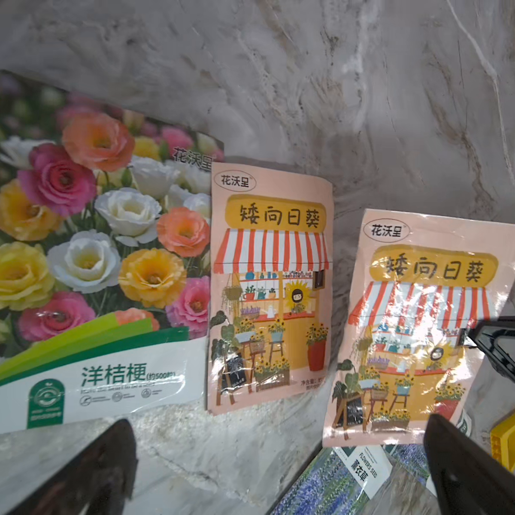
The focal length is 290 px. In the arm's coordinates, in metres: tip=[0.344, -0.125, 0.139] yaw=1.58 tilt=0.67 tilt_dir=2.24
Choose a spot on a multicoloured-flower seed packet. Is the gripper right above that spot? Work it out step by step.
Multicoloured-flower seed packet: pixel (101, 237)
Going straight down, the gripper lands at: (188, 334)
Gap right in the picture ≈ -0.047 m
Gap up in the picture ≈ 0.061 m
Picture right, in the arm's axes = (cos(yaw), sin(yaw)) = (cos(1.58), sin(1.58)) = (-0.009, 1.000)
Picture up, in the arm's axes = (-sin(yaw), cos(yaw)) = (-1.000, -0.009)
Move = gap right · picture right + gap up · picture up = -0.047 · (-0.009, 1.000) + 0.061 · (-1.000, -0.009) = (-0.061, -0.048) m
Target = tip + move = (0.344, -0.125) + (-0.061, -0.048) = (0.283, -0.173) m
Distance to move = √((-0.061)² + (-0.048)²) = 0.078 m
Lined up (within 0.02 m)? 0.078 ≥ 0.02, so no
